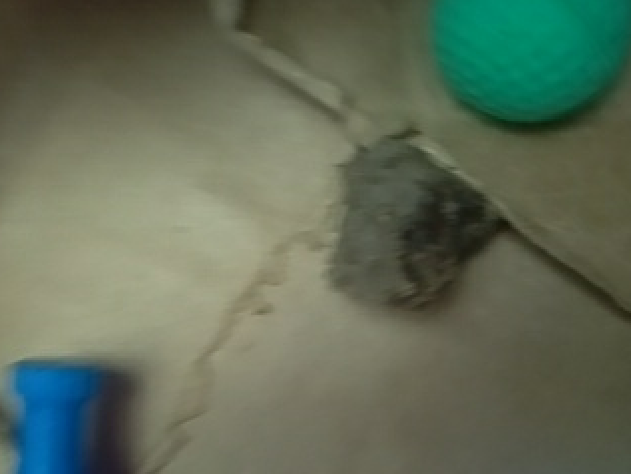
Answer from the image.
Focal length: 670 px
**Say the depth of the surface at [230, 462].**
6 inches

**Can you measure the surface at [390, 33] to the surface at [41, 35]?**
3 inches

**What's the 3D distance the surface at [97, 412] to the surface at [571, 446]?**
4 inches

**Can you tell how far the surface at [97, 412] is from the camera?**
6 inches

